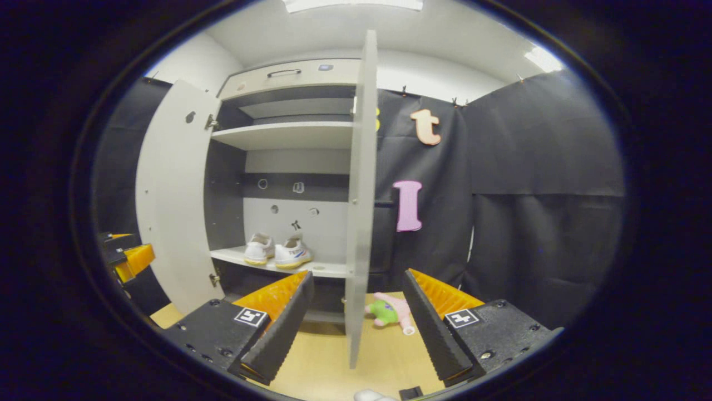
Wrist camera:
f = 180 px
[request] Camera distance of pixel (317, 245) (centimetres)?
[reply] 72.2cm
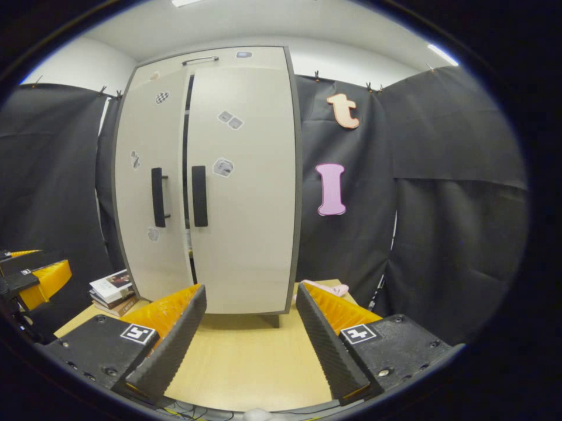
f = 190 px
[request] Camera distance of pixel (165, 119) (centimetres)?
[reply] 32.6cm
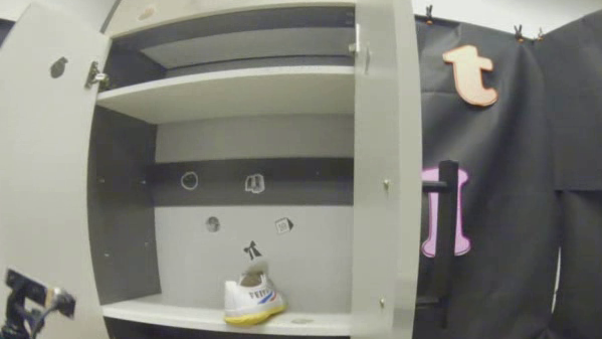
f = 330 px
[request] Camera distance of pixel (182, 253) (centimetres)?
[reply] 74.4cm
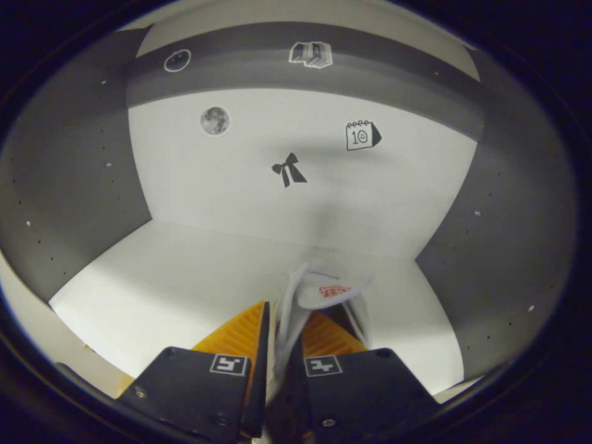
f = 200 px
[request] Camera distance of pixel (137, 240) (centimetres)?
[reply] 24.8cm
